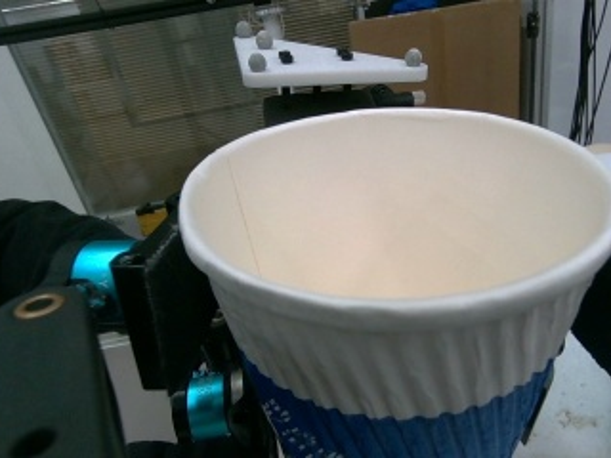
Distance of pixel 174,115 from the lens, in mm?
2457 millimeters

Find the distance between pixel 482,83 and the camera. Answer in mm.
1761 millimeters

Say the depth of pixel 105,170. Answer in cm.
259.3 centimeters

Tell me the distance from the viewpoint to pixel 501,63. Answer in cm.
173.1 centimeters

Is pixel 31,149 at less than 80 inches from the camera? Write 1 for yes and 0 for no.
0

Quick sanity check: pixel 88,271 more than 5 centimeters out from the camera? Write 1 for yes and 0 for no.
1

